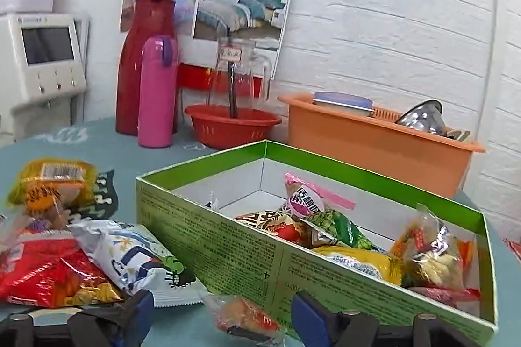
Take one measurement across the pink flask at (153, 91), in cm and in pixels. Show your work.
True size ≈ 6.3 cm
Opposite edges: (139, 90), (176, 93)
Size in pixels = √((176 − 139)² + (93 − 90)²) = 37 px
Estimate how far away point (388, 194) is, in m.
0.348
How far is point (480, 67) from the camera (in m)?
0.521
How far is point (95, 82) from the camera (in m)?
0.818
